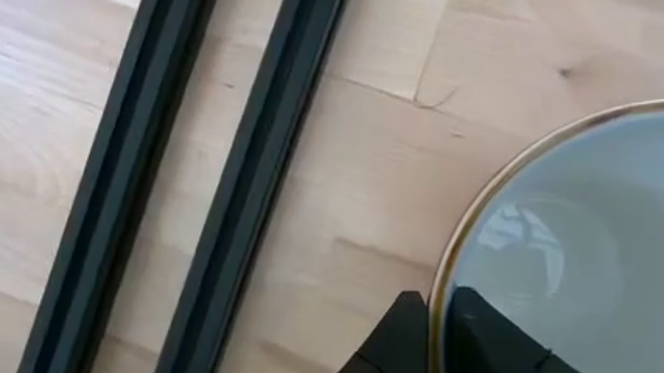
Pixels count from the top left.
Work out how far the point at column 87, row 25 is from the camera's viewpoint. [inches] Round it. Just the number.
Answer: 10
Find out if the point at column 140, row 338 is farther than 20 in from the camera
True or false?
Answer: False.
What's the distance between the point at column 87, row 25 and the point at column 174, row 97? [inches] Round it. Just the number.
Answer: 2
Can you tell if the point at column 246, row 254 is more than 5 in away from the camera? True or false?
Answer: True.
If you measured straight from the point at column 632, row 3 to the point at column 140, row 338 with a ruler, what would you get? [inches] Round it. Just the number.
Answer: 10
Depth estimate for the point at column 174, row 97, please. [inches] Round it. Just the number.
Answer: 9
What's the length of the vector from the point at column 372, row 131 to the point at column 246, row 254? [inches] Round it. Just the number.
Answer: 3
